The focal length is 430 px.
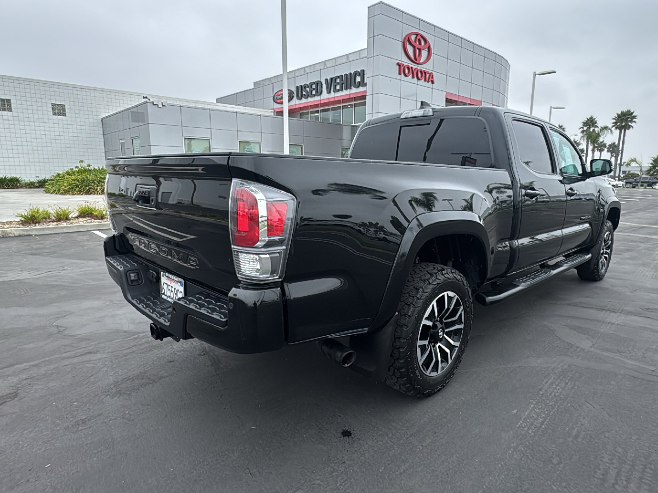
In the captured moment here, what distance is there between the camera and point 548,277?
3.98m

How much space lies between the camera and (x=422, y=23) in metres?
20.4

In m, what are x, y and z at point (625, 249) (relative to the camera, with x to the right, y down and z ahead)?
(5.83, 0.06, 8.25)

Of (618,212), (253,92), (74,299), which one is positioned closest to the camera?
(74,299)

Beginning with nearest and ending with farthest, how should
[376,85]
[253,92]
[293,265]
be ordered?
[293,265] < [376,85] < [253,92]

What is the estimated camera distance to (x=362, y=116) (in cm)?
2269

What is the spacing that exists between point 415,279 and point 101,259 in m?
5.91

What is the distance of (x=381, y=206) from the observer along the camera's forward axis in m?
2.36

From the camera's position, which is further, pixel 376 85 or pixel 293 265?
pixel 376 85

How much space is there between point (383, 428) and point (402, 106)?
2027 centimetres

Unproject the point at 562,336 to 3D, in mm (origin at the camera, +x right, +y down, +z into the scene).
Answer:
(2116, 810, 3828)

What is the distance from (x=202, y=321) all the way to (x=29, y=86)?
90.9 ft

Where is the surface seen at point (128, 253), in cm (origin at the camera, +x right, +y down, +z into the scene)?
(-147, 5, 329)

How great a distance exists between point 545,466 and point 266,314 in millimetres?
1611

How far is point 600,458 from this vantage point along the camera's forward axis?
2.21 m

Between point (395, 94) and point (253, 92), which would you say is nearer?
point (395, 94)

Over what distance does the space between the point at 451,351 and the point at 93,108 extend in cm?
2801

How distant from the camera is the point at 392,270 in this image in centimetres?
241

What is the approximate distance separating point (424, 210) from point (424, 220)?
6 cm

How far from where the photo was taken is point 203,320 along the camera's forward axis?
7.12ft

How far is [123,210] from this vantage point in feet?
10.2

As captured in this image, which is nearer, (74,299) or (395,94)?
(74,299)

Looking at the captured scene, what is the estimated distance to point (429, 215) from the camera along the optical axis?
8.53 feet
